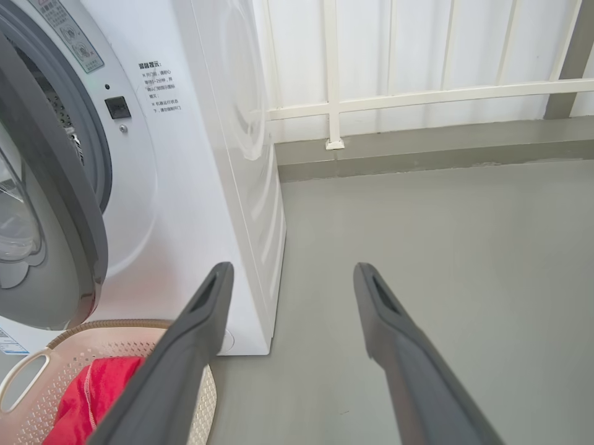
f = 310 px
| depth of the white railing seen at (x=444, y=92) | 43.3 in |
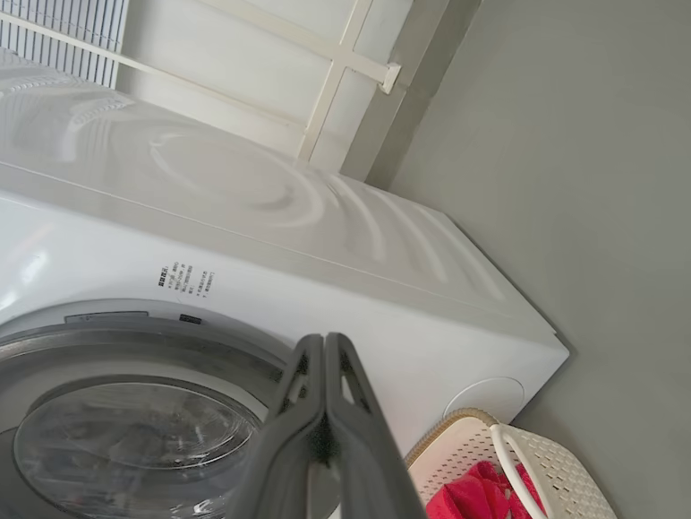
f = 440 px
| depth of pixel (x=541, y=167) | 27.9 in |
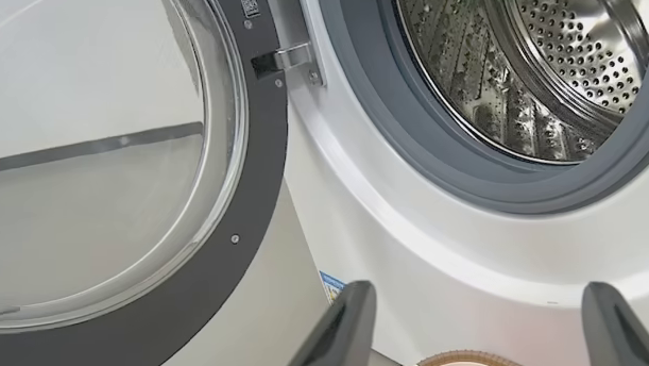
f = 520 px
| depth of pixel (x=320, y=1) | 19.5 in |
